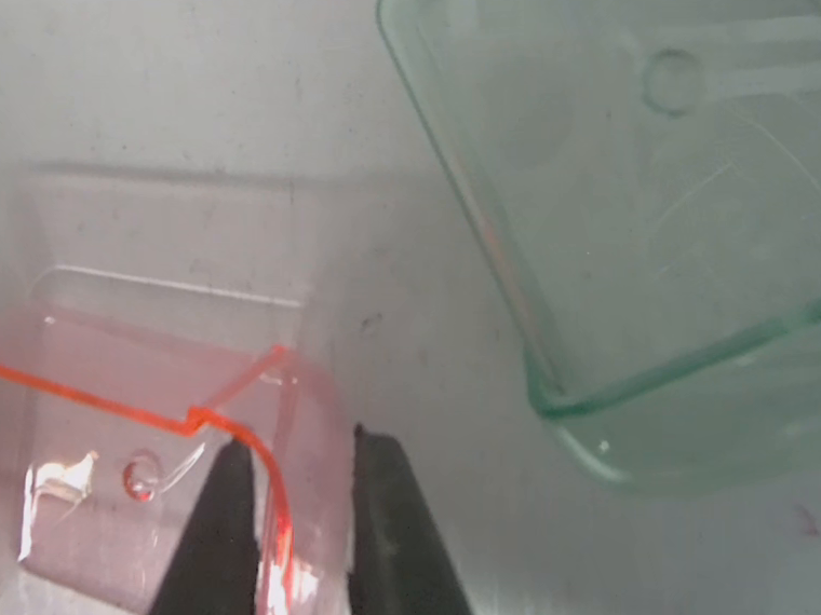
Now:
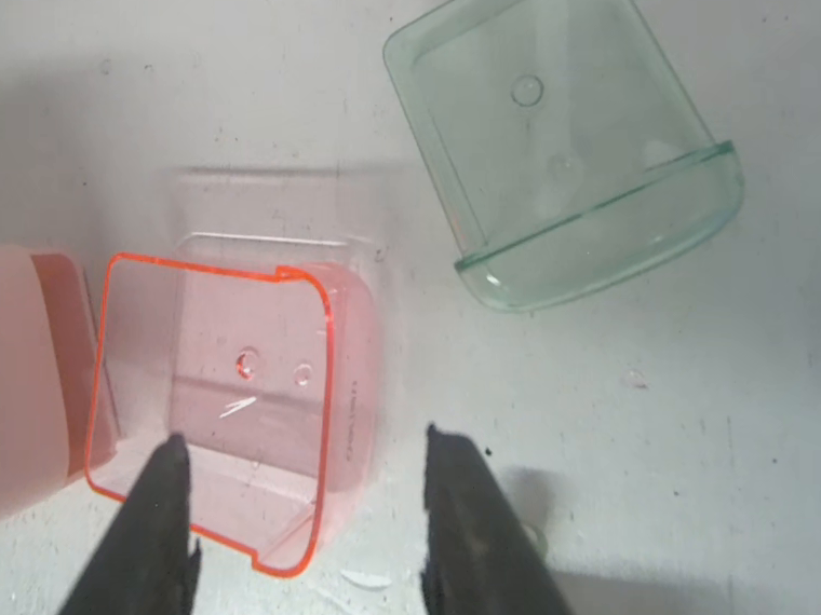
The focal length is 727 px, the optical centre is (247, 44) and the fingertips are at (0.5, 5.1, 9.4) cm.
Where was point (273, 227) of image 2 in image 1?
[191, 279]
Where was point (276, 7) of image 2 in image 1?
out of view
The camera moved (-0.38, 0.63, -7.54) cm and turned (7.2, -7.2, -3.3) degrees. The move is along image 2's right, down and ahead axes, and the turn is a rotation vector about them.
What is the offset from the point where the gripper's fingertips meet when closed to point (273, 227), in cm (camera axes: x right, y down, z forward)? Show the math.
Match in image 1: (191, 279)
Lens distortion: small
Without the rotation = (191, 279) rotated by (-7.2, 7.2, 3.3) degrees = (265, 383)
Parallax in y = 383 − 227 = 156 px
Pixels from centre = 383 − 44 = 339 px
Depth = (focal length × move down − pixels from centre × move ahead) ÷ parallax = (727 × 0.63 − 339 × (-7.54)) ÷ 156 = (458.01 − (-2556.06)) ÷ 156 = 3014.07 ÷ 156 = 19.3 cm
Right of the camera ≈ 0.7 cm
Down from the camera ≈ 4.5 cm
From the fingertips = (right, down, depth) − fingertips = (0.7, 4.5, 19.3) − (0.5, 5.1, 9.4) = (0.2, -0.6, 9.9) cm
Between the fingers? no
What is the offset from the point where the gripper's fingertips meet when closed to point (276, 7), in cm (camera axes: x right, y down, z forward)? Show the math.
Match in image 1: out of view, so can't triangulate
Depth ≈ 19.8 cm
Right of the camera = (x − centre x) × depth ÷ focal length = (276 − 247) × 19.8 ÷ 727 = 0.8 cm
Down from the camera = (y − centre y) × depth ÷ focal length = (7 − 44) × 19.8 ÷ 727 = -1.0 cm
From the fingertips = (right, down, depth) − fingertips = (0.8, -1.0, 19.8) − (0.5, 5.1, 9.4) = (0.3, -6.1, 10.4) cm
Between the fingers? no
